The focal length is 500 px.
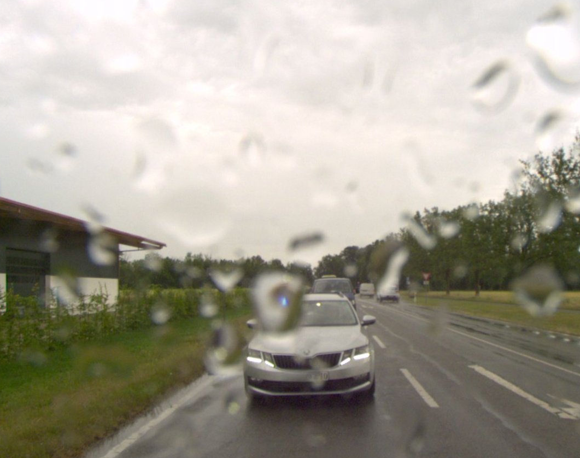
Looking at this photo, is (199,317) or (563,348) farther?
(199,317)

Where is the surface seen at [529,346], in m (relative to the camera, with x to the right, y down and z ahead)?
(6.45, 3.16, 12.56)

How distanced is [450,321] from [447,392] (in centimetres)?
1486

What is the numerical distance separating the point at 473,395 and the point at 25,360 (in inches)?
425

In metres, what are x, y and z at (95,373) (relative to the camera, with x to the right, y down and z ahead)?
(-4.28, 3.27, 11.13)

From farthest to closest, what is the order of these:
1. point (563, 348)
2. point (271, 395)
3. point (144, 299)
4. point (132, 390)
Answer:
1. point (144, 299)
2. point (563, 348)
3. point (132, 390)
4. point (271, 395)

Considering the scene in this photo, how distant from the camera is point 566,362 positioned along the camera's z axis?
9.83 metres

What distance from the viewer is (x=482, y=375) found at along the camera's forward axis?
834 centimetres

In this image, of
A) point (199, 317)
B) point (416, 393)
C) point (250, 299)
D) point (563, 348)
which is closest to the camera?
point (416, 393)

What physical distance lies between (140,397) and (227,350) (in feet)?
17.7

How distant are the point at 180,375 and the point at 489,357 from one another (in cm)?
659

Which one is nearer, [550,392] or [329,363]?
[329,363]

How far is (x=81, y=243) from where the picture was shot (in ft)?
163

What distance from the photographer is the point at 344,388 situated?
6.20 m

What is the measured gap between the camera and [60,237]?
4617 centimetres

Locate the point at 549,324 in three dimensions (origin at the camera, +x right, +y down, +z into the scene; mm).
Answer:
(11106, 4111, 20018)

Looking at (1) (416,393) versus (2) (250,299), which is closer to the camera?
(1) (416,393)

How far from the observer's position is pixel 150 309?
68.2ft

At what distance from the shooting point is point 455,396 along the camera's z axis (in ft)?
22.4

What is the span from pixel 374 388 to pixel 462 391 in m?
1.42

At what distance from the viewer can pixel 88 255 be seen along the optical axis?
51.1 m

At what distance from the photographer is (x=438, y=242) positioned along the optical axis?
5951 cm

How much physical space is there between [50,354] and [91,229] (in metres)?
33.4
